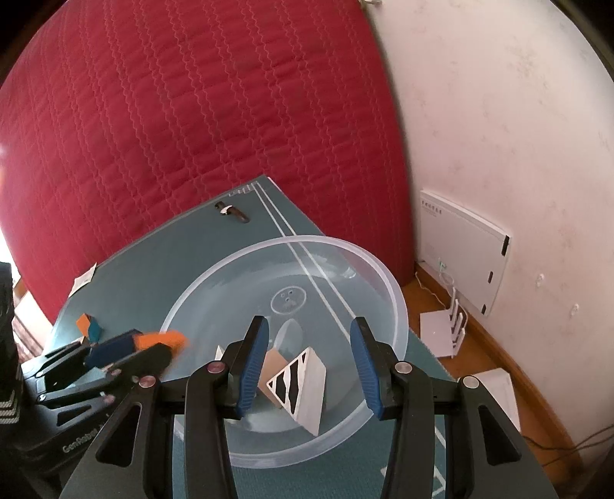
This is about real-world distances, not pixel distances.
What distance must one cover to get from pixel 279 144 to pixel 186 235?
0.37m

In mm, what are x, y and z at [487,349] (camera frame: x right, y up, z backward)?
(693, -344, -664)

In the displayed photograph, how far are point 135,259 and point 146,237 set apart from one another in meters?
0.13

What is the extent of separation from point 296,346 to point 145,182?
2.162ft

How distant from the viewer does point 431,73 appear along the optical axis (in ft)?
1.47

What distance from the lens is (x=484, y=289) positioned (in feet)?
2.06

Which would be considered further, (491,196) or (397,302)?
(491,196)

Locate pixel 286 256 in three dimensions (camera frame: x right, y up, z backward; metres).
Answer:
(-0.023, 0.004, -0.264)

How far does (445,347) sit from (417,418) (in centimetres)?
93.3

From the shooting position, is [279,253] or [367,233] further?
[367,233]

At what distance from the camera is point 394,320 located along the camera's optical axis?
0.15 m

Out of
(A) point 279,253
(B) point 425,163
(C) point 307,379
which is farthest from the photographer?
(B) point 425,163

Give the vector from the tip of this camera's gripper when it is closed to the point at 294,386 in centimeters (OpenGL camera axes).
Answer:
(-0.9, -4.1, -0.1)

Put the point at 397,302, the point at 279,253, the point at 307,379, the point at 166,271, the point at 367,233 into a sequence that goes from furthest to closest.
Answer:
the point at 367,233 → the point at 166,271 → the point at 279,253 → the point at 397,302 → the point at 307,379

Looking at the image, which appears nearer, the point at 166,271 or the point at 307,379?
the point at 307,379

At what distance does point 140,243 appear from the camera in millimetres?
544

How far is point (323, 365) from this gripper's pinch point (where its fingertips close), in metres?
0.06

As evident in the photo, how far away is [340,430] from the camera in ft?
0.34

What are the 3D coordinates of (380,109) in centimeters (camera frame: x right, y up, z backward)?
(24.2, 50.0, -64.7)

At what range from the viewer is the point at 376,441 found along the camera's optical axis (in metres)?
0.12

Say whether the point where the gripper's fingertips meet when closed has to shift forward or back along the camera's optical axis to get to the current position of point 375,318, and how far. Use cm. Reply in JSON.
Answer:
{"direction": "forward", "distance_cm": 6.0}

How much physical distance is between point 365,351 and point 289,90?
69.6 centimetres

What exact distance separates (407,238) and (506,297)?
1.652ft

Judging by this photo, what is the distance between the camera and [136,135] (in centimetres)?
46.7

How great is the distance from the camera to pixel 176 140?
0.52 metres

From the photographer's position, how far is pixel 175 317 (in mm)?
216

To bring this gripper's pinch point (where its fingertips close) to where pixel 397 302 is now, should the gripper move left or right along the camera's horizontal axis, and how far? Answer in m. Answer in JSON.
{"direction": "right", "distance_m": 0.064}
